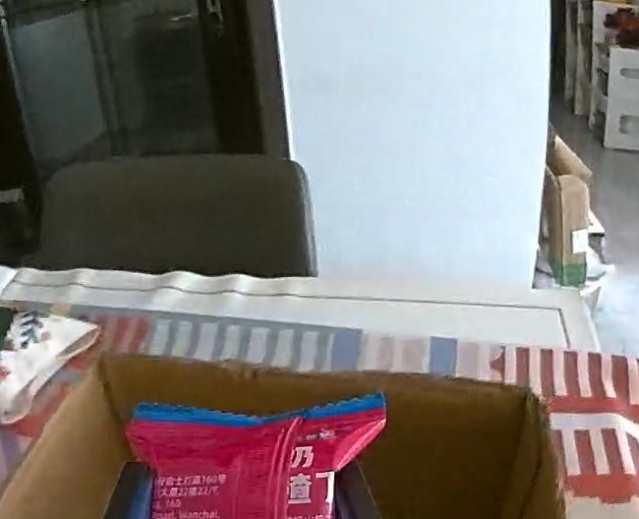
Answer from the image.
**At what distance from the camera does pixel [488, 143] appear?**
133.8 centimetres from the camera.

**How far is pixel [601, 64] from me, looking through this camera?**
Pixel [601, 64] sits about 322.0 centimetres away.

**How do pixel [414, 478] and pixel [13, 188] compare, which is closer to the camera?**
Pixel [414, 478], I think.

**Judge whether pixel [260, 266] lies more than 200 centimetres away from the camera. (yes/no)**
No.

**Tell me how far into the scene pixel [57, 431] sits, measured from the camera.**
Approximately 26.8 centimetres.

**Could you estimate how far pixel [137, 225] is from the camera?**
Roughly 73.9 centimetres from the viewpoint.

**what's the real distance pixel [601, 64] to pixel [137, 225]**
About 333.9 centimetres, straight-line.

